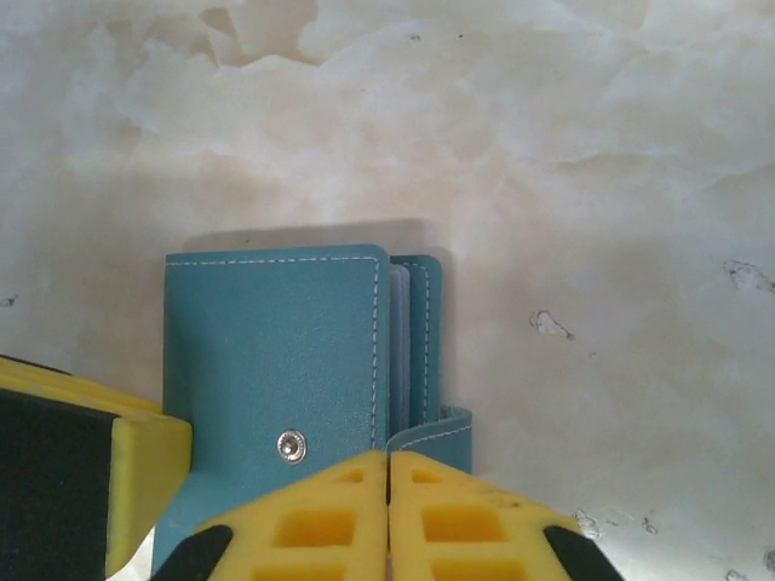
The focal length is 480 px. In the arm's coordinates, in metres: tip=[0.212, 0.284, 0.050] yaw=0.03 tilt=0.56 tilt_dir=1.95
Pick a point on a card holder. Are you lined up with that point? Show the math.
Card holder: pixel (267, 340)
Going straight down, the gripper lands at: (405, 454)
Error right in the picture ≈ -0.037 m
Error up in the picture ≈ 0.025 m
Picture right, in the arm's axes = (cos(yaw), sin(yaw)) = (cos(0.03), sin(0.03)) = (1.000, 0.030)
Picture up, in the arm's axes = (-sin(yaw), cos(yaw)) = (-0.030, 1.000)
Move = error right × picture right + error up × picture up = -0.037 × (1.000, 0.030) + 0.025 × (-0.030, 1.000) = (-0.038, 0.024) m
Target = tip + move = (0.212, 0.284) + (-0.038, 0.024) = (0.174, 0.308) m
Length of the move = √((-0.038)² + 0.024²) = 0.045 m
Lined up (within 0.02 m)? 0.045 ≥ 0.02, so no
